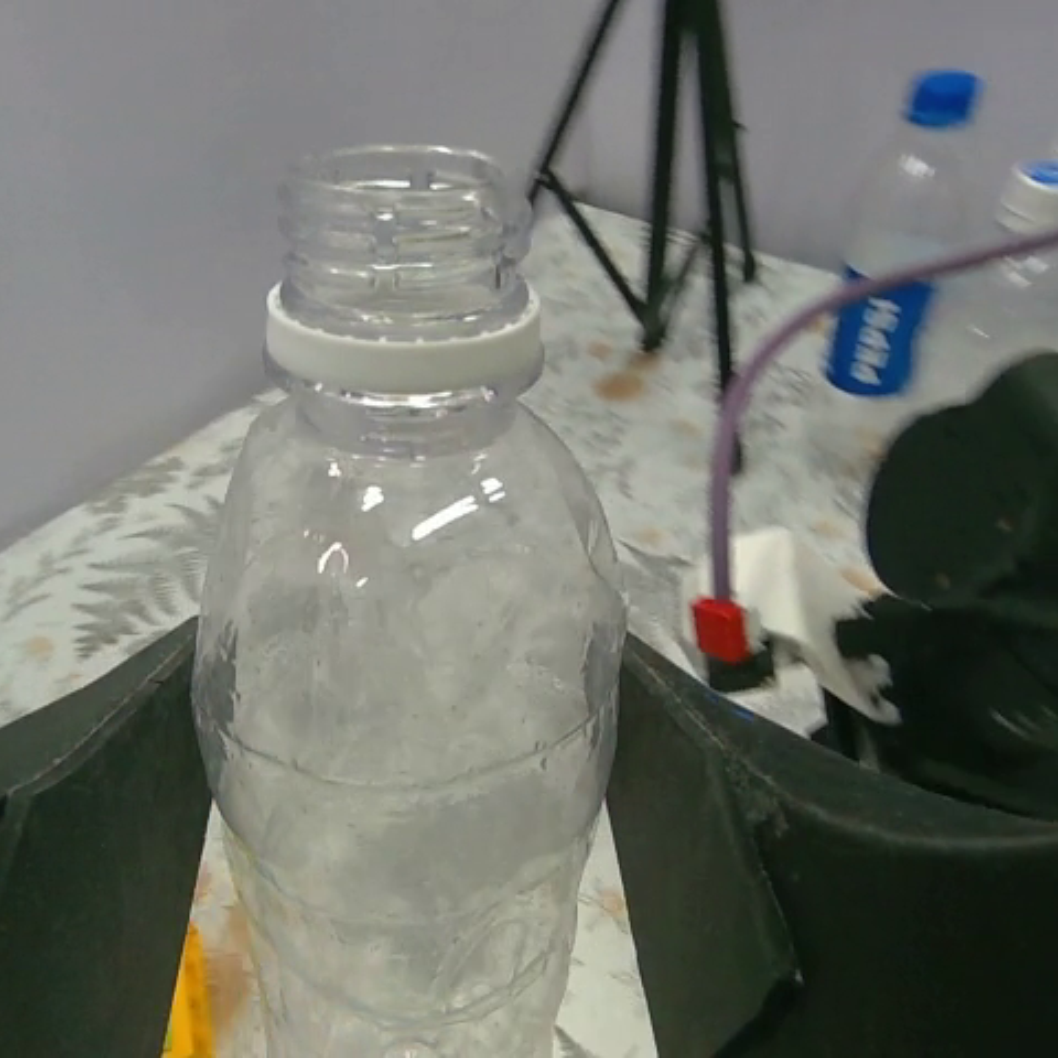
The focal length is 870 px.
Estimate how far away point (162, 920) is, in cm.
10.8
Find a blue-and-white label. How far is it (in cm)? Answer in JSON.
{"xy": [873, 340], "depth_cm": 49.6}
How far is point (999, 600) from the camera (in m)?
0.227
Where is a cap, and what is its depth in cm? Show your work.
Location: (944, 98)
Edges: (944, 71), (944, 126)
Size in the image = 126 - 71 = 55 px
Real size ~ 2.7 cm
Depth = focal length * real size / size in the image = 870 * 2.7 / 55 = 42.7 cm
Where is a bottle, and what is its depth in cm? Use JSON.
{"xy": [408, 640], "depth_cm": 8.8}
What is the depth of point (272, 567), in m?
0.093
